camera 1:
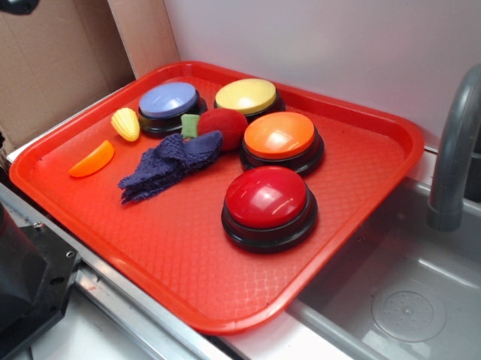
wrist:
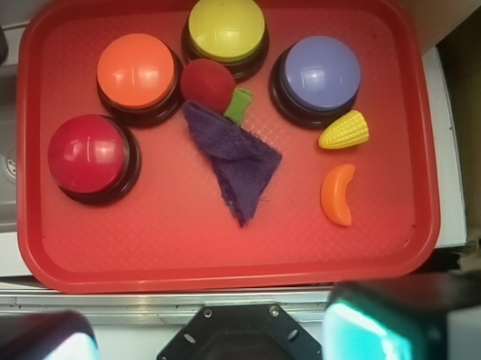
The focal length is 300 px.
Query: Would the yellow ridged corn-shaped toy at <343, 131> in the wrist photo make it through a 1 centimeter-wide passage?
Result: no
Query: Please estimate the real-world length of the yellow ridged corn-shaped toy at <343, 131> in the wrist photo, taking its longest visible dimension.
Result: 4.6 centimeters
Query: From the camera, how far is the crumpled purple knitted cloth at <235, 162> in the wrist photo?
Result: 27.3 centimeters
